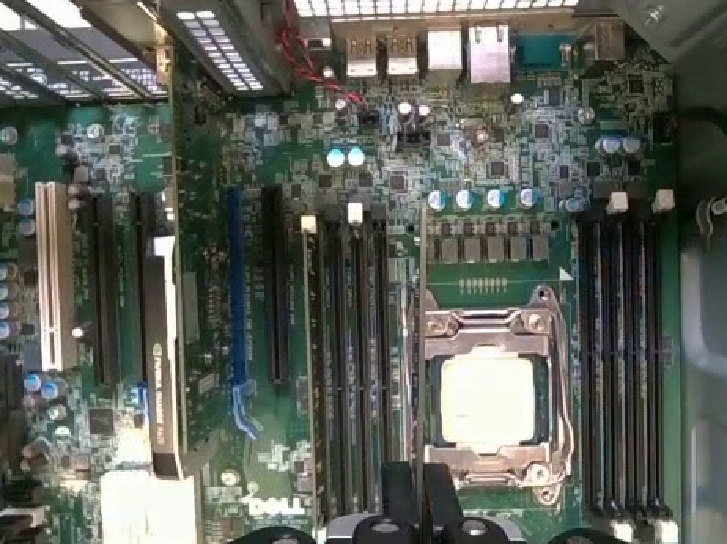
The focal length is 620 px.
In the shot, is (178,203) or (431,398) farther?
(431,398)

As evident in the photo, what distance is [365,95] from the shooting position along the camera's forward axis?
0.287 meters

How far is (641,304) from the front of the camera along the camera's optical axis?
28.2 cm

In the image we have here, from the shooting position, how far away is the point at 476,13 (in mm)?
251

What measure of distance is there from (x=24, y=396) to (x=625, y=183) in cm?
29.2

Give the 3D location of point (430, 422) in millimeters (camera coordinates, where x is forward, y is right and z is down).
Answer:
(281, 31, 69)

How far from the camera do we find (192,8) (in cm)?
19.4

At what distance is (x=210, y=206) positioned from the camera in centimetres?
25.4

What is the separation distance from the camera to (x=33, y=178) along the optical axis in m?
0.294

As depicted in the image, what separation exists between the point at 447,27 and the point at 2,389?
25.2 centimetres

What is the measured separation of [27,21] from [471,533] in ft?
0.674

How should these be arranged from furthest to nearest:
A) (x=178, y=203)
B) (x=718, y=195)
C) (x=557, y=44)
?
1. (x=557, y=44)
2. (x=718, y=195)
3. (x=178, y=203)

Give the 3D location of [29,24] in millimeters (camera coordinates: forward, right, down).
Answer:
(207, -111, -82)

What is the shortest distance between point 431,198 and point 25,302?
0.197 metres

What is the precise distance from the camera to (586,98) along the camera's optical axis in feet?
0.937

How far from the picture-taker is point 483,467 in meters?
0.282

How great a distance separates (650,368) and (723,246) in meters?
0.064

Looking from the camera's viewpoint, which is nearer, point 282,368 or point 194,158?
point 194,158

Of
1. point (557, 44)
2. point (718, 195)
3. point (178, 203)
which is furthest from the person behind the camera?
point (557, 44)

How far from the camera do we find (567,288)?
285 millimetres

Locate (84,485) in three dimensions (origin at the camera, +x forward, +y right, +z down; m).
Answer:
(0.294, -0.134, 0.102)

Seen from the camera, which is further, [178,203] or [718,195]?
[718,195]

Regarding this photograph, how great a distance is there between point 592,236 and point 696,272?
1.88 inches
